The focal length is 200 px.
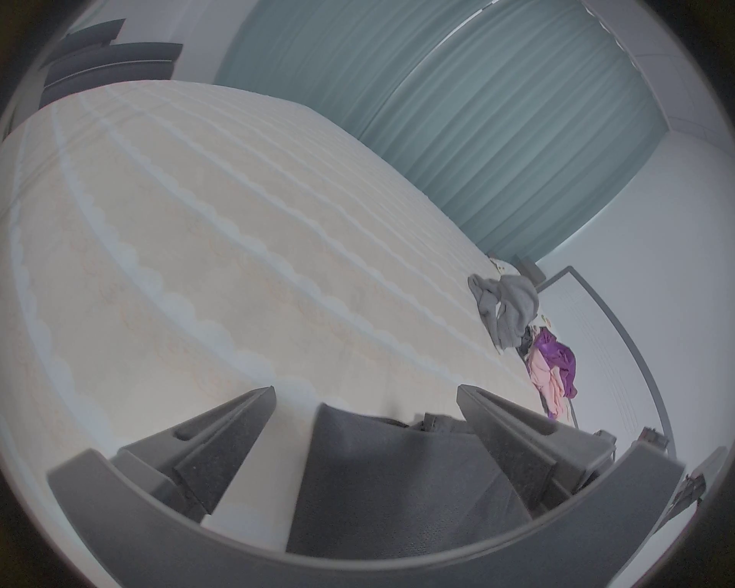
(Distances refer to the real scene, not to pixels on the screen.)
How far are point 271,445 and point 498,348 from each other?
404 millimetres

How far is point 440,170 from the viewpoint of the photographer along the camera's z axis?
3.910 ft

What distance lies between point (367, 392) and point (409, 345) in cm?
7.5

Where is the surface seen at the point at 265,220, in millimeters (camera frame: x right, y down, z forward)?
(-96, -70, 170)

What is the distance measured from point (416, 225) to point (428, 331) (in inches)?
12.96

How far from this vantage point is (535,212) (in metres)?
1.15

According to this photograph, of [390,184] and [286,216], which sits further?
[390,184]

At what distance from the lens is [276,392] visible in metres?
0.10

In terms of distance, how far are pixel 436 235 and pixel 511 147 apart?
1.18 metres

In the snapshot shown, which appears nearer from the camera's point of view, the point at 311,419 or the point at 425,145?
the point at 311,419

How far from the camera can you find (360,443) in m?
0.10

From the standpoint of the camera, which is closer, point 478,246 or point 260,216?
point 260,216

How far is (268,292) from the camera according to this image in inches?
5.23

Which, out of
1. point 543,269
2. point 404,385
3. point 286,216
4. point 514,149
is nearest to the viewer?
point 404,385

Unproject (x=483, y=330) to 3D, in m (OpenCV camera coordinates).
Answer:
(0.227, 0.069, 0.349)

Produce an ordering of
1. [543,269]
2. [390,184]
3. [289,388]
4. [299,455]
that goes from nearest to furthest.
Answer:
[299,455] < [289,388] < [390,184] < [543,269]

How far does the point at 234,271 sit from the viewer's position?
0.12 metres

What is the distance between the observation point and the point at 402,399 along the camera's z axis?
5.85 inches

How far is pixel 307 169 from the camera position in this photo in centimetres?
28.6

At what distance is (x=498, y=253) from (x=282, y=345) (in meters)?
1.78

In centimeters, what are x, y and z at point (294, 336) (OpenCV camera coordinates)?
(-4.8, 2.8, 12.7)

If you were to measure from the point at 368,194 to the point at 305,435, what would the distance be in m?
0.41

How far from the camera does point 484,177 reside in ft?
3.71
